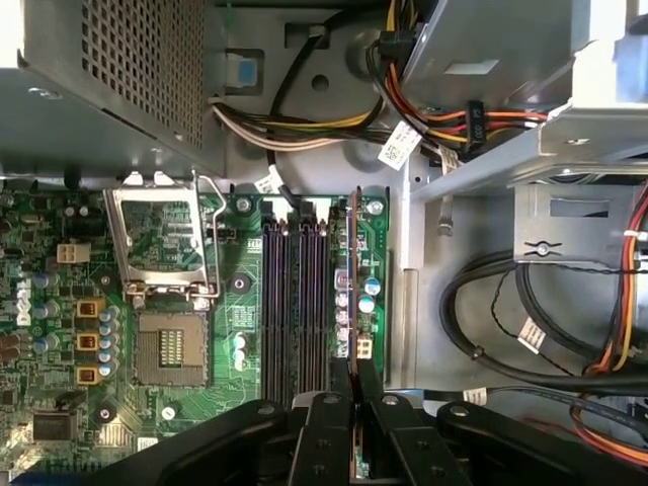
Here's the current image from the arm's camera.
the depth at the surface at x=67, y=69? 9.0 centimeters
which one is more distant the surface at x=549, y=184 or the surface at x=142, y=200 the surface at x=142, y=200
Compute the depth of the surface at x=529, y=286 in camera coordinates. 20.2 centimeters
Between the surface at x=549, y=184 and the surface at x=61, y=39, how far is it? 18.2 centimeters
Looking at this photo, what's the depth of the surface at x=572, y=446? 8.8 centimeters
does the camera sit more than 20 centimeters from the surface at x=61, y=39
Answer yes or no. no
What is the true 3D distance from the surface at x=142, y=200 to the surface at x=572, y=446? 21.4 centimeters
